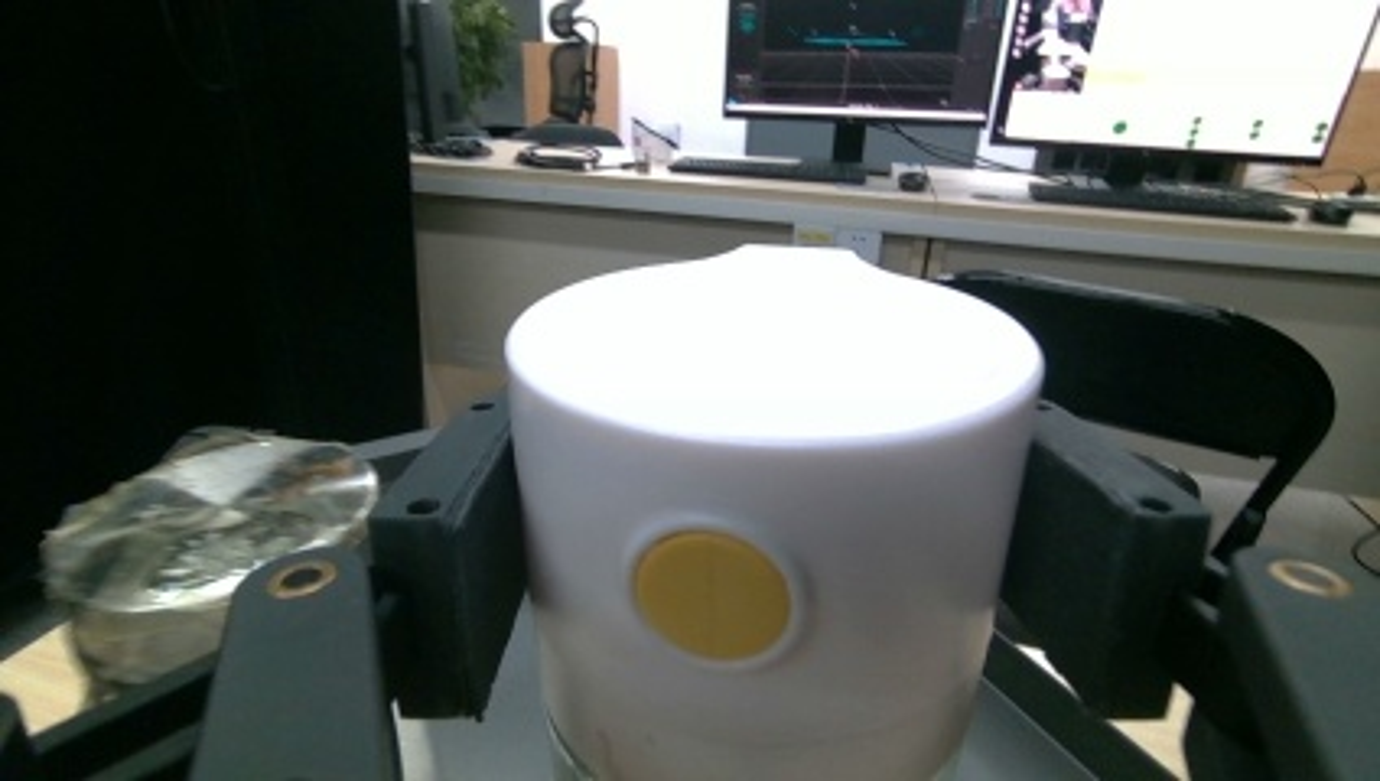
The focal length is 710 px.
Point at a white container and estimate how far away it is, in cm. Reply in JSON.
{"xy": [772, 398], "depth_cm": 6.5}
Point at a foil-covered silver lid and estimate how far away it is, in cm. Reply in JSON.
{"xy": [252, 496], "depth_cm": 13.6}
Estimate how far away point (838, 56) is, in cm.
162.3
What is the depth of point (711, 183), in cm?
146.7
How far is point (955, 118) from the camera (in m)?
1.603
